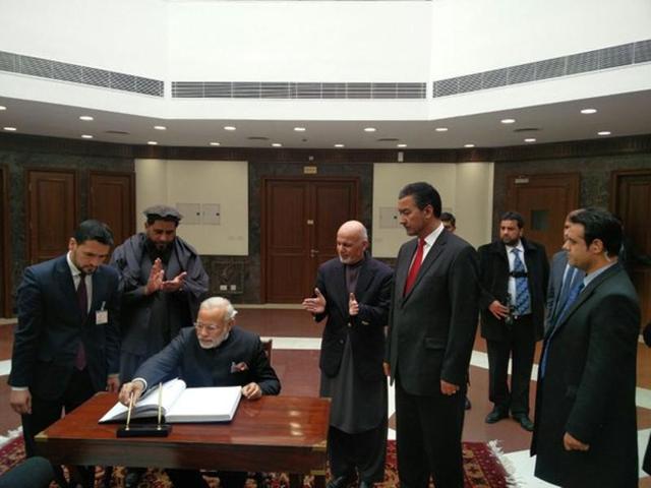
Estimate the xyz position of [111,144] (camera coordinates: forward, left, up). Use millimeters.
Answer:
(7770, 3473, 1609)

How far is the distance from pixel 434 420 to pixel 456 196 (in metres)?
6.48

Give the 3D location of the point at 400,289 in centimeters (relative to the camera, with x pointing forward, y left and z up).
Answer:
(238, -37, -22)

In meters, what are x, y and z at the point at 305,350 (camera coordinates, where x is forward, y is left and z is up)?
(5.80, 0.24, -1.29)

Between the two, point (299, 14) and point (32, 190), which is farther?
point (32, 190)

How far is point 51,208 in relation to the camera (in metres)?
7.32

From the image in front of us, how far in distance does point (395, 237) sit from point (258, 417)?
21.8 feet

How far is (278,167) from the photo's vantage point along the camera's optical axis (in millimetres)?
8375

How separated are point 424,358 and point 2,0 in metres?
5.08

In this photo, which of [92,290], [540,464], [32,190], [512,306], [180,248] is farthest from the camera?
[32,190]

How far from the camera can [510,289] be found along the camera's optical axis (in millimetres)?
3617

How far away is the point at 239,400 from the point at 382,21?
4784mm

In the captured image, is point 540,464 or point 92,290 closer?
point 540,464

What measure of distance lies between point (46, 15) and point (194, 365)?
4338mm

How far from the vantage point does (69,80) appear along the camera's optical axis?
492 cm

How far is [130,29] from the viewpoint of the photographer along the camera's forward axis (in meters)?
5.20

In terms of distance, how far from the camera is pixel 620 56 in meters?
4.06

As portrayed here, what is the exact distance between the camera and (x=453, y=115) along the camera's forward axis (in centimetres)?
529

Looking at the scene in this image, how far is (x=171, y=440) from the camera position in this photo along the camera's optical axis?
5.51 ft

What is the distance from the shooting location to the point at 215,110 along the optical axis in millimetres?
5543

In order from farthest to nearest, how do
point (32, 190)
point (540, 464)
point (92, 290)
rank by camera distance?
1. point (32, 190)
2. point (92, 290)
3. point (540, 464)

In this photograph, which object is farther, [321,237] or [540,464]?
[321,237]

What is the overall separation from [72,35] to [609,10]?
5135mm
